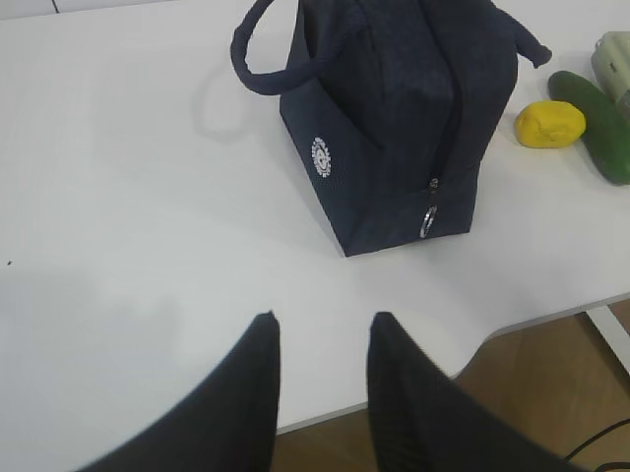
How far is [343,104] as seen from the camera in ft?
1.216

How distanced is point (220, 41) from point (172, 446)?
0.637m

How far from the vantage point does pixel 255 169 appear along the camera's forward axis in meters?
0.506

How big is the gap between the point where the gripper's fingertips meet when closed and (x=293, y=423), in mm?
269

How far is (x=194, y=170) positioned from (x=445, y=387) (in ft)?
1.482

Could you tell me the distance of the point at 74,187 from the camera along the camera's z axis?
485 mm

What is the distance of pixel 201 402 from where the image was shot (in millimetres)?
79

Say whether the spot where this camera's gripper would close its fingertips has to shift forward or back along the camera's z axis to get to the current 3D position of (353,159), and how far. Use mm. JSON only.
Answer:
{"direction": "forward", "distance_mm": 260}

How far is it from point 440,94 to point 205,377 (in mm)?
272

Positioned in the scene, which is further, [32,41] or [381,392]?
[32,41]

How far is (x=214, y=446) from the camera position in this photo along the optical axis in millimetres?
66

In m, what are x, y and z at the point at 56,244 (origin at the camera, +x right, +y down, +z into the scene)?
(-0.235, 0.022, 0.445)

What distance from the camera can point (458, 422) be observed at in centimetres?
7.3

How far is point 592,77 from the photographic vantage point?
2.015 feet

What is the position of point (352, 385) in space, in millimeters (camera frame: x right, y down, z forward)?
(29, 129, 378)

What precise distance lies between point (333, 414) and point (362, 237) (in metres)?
0.144

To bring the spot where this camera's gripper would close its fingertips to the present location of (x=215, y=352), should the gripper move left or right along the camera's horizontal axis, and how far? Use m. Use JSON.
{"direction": "left", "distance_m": 0.083}

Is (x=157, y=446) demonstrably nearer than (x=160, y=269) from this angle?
Yes

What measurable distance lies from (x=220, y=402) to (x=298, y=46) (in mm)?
394

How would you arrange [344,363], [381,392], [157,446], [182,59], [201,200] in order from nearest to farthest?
[157,446] < [381,392] < [344,363] < [201,200] < [182,59]

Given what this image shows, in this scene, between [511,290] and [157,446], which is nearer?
[157,446]

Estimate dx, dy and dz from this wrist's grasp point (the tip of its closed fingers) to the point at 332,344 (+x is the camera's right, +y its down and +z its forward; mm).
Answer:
(12, 70, 276)

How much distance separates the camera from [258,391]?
8.6 cm

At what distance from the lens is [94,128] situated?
21.02 inches

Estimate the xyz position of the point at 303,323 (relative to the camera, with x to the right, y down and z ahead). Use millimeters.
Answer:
(-10, 87, 407)

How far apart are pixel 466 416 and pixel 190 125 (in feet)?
1.682

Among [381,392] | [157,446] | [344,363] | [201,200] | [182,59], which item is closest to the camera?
[157,446]
